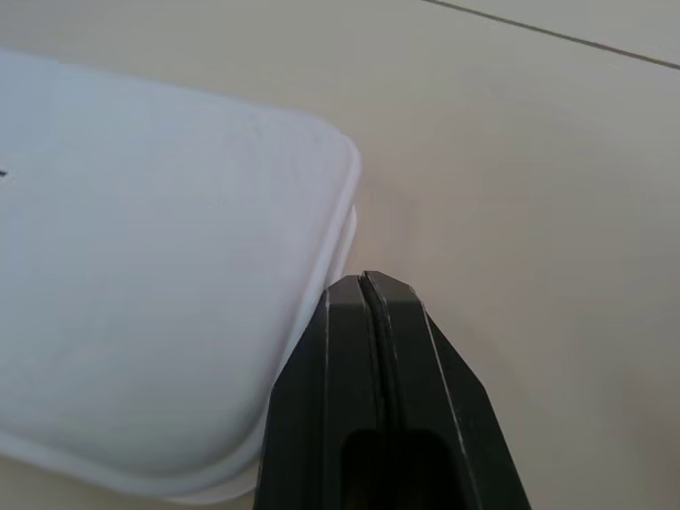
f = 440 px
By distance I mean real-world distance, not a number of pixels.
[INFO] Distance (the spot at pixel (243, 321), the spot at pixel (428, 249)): 56 mm
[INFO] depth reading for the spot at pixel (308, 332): 69 mm
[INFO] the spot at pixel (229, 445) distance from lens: 70 mm
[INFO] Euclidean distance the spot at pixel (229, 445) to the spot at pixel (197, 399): 9 mm
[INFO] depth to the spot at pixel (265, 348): 78 mm
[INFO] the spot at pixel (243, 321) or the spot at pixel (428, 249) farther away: the spot at pixel (428, 249)
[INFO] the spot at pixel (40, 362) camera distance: 74 mm
